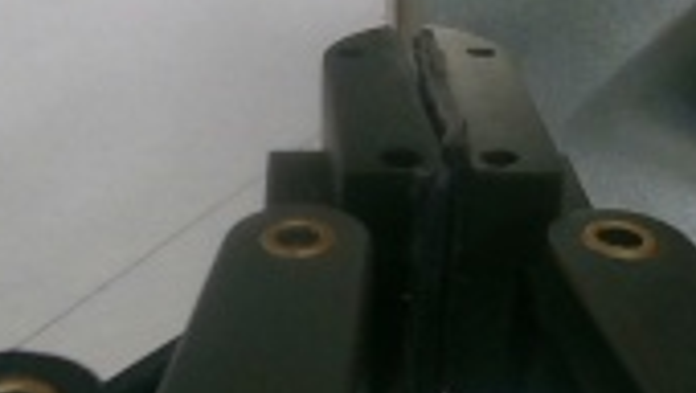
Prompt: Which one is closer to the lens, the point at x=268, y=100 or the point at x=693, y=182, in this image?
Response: The point at x=693, y=182 is in front.

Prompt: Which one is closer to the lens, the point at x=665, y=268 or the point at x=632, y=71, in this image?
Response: The point at x=665, y=268 is in front.

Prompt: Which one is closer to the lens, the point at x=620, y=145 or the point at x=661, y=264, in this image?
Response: The point at x=661, y=264 is in front.

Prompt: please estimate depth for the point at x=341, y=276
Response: 7.5 centimeters or so.

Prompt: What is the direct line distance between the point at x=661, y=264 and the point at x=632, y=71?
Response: I get 6.9 centimeters.

